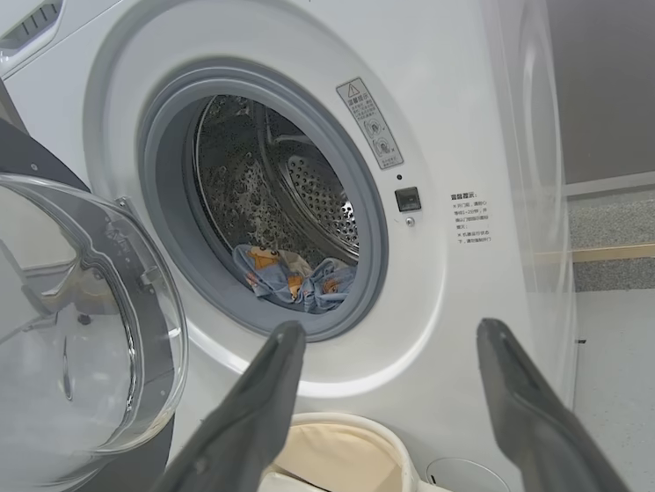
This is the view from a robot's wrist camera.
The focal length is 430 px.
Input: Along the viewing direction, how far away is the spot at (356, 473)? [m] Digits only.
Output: 0.561
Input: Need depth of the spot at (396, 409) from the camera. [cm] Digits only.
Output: 51.8
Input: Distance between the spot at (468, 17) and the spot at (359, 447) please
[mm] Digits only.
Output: 494
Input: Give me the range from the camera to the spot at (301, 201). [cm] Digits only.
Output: 83.0
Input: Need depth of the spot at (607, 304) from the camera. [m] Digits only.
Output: 0.888
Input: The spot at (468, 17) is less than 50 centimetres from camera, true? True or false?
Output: true
